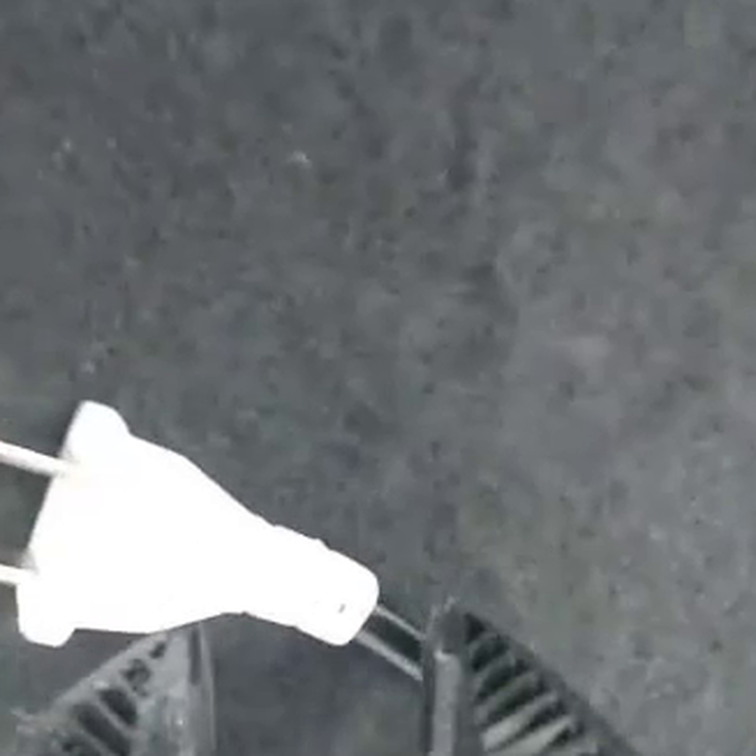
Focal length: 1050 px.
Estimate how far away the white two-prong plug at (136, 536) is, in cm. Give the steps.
Real size ≈ 2.4 cm
Edges: (82, 629), (184, 458)
Apparent size = √((184 − 82)² + (629 − 458)²) = 199 px
Distance = focal length × real size / apparent size = 1050 × 2.4 / 199 = 12.7 cm
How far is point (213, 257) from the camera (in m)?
0.107
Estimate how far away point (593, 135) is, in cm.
10.8
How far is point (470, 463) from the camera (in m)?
0.122
